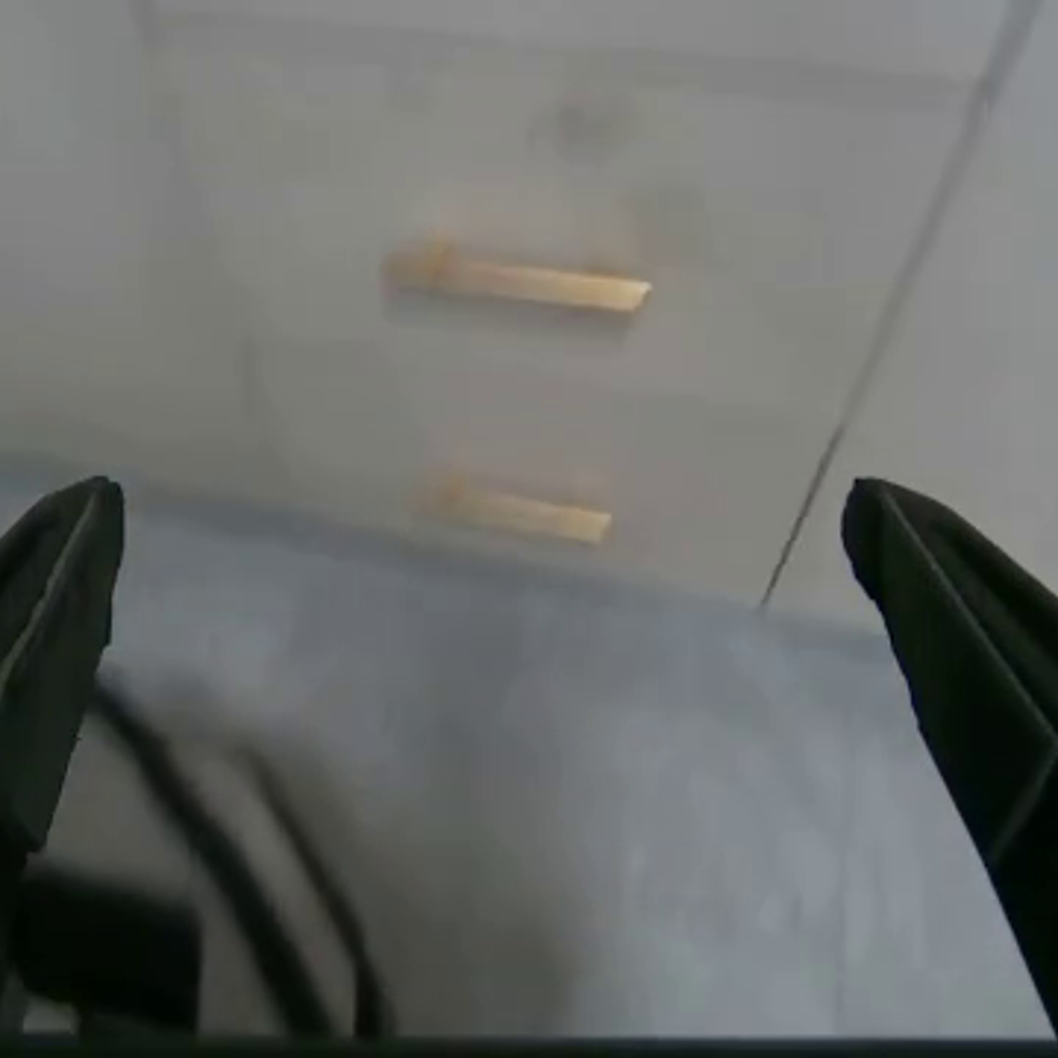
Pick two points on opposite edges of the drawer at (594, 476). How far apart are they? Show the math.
Actual span ≈ 39.2 cm
Opposite edges: (272, 417), (792, 513)
Span in the image = √((792 − 272)² + (513 − 417)²) = 529 px
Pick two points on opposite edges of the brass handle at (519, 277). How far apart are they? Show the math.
Actual span ≈ 15.7 cm
Opposite edges: (386, 262), (648, 293)
Span in the image = √((648 − 386)² + (293 − 262)²) = 264 px
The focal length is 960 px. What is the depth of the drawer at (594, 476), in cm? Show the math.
Depth = focal length × actual span ÷ span in the image = 960 × 39.2 ÷ 529 = 71.1 cm
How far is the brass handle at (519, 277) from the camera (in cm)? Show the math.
Depth = focal length × actual span ÷ span in the image = 960 × 15.7 ÷ 264 = 57.1 cm
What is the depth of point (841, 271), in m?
0.514
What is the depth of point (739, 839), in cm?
78.9
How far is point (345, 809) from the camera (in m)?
0.821
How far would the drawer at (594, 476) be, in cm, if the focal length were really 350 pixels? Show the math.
Depth = focal length × actual span ÷ span in the image = 350 × 39.2 ÷ 529 = 25.9 cm
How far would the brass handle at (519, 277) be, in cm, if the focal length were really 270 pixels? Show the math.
Depth = focal length × actual span ÷ span in the image = 270 × 15.7 ÷ 264 = 16.1 cm
